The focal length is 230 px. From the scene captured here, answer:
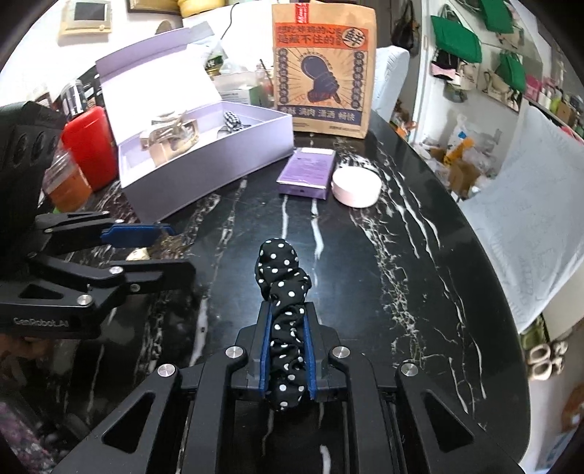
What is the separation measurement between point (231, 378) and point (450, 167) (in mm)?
2149

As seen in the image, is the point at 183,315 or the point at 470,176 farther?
the point at 470,176

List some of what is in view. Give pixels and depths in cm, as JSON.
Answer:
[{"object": "purple carton", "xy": [308, 170], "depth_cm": 23.6}, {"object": "polka-dot scrunchie", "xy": [283, 288], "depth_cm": 11.3}, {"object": "table", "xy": [402, 255], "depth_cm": 17.5}]

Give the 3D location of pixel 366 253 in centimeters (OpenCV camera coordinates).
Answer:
(6.5, 0.4, 17.9)

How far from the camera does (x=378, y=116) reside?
428mm

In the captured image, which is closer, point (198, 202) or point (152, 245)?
point (152, 245)

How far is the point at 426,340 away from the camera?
126 millimetres

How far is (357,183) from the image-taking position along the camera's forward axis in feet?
0.679

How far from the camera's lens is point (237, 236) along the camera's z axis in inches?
7.90

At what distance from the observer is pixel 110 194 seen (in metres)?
0.289

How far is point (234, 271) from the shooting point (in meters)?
0.176

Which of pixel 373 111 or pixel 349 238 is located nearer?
pixel 349 238

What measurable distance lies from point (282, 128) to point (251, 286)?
0.205 metres

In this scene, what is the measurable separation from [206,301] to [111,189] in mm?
327

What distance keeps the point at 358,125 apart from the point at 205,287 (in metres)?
0.324

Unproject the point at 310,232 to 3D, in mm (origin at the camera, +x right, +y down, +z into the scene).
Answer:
(20, -15, 198)

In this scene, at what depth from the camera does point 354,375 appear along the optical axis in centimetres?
6.5

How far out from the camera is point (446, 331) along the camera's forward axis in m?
0.128
